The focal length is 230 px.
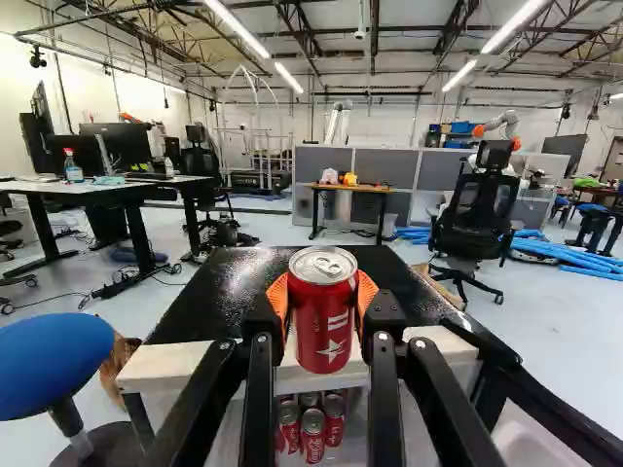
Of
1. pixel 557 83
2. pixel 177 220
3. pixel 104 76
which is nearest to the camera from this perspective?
pixel 177 220

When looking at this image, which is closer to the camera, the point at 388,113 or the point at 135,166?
the point at 135,166

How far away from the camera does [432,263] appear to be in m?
2.517

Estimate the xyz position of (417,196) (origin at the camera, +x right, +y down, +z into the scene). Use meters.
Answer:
(1.322, -0.672, 3.229)

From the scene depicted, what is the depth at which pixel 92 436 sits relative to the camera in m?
0.747

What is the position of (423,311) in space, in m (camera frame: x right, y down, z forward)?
(0.166, 0.109, 0.379)

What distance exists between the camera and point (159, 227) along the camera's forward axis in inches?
135.25

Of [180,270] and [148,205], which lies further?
[148,205]

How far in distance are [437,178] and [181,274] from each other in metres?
3.207

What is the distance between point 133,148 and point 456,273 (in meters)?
2.896

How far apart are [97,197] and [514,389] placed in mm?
1973

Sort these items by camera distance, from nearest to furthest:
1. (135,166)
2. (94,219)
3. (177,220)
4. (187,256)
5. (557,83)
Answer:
(135,166), (187,256), (94,219), (177,220), (557,83)

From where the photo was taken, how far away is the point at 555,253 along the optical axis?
8.304 feet

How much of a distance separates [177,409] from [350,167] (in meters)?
3.230

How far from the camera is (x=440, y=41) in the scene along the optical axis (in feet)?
18.606

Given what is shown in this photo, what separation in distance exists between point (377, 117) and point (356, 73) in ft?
4.325

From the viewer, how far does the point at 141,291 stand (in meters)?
1.836

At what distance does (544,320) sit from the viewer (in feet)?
5.467

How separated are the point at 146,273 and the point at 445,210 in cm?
255.5

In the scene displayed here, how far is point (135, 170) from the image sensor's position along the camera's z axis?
201.9 cm

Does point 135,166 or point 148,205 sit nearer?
point 135,166

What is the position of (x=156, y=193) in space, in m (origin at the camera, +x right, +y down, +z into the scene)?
(-1.293, -0.404, 1.812)

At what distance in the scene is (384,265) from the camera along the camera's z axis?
1.798ft
